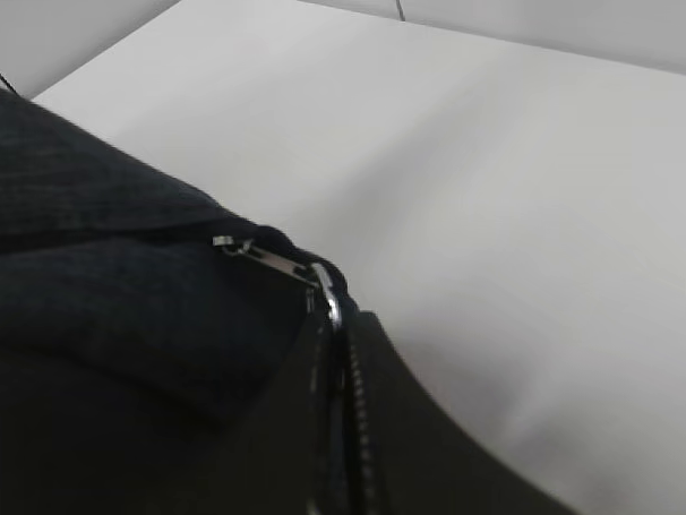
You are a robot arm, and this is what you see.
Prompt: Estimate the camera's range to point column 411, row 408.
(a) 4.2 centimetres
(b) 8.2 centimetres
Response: (b)

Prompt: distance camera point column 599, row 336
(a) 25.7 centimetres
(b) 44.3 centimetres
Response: (a)

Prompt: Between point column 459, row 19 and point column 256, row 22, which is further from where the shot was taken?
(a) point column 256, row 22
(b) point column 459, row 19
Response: (a)

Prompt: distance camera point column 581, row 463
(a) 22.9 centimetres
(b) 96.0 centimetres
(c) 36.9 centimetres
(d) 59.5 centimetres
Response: (a)

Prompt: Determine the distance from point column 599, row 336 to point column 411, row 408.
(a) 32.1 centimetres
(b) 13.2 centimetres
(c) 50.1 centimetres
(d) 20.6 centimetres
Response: (d)

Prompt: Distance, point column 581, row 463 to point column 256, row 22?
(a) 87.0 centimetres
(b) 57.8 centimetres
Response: (b)

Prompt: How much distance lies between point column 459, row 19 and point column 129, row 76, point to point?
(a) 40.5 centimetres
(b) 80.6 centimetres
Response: (a)

